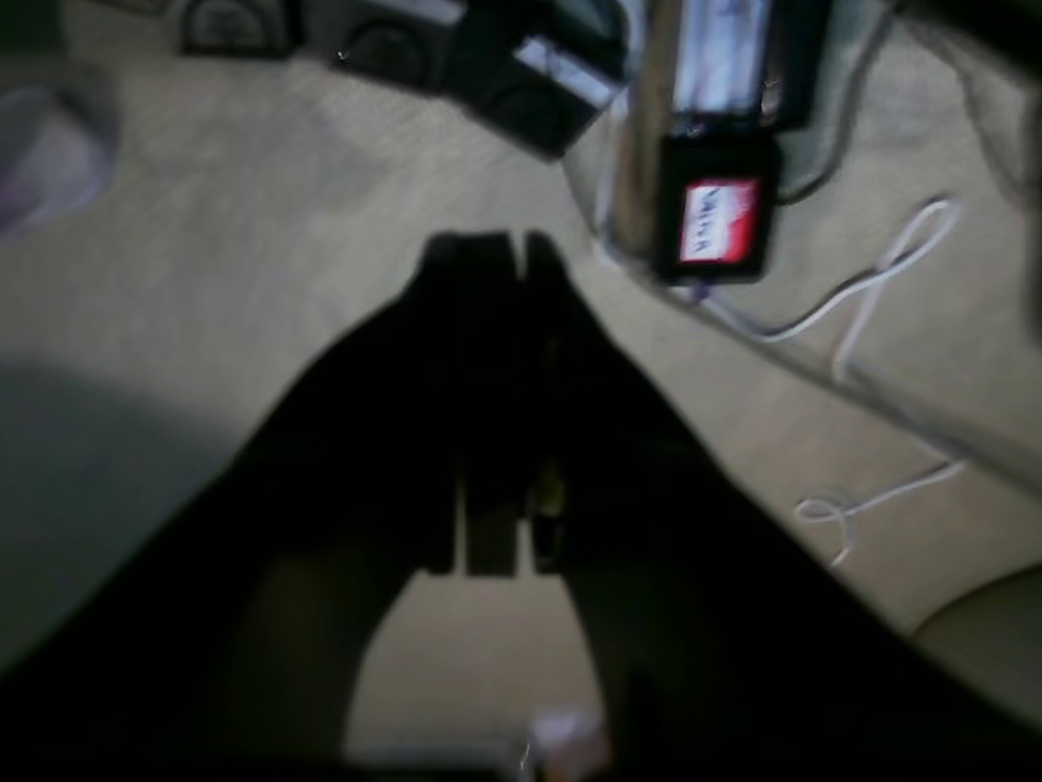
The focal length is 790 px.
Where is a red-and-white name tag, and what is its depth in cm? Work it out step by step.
Pixel: (719, 222)
Endpoints: (681, 221), (755, 223)
Apparent size = sqrt((755 - 681)^2 + (223 - 221)^2) = 74 px
Real size ≈ 6.3 cm
Depth = focal length * real size / apparent size = 790 * 6.3 / 74 = 67.3 cm
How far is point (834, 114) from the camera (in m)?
0.695
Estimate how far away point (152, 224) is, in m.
0.761
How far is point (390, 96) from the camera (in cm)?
68.3
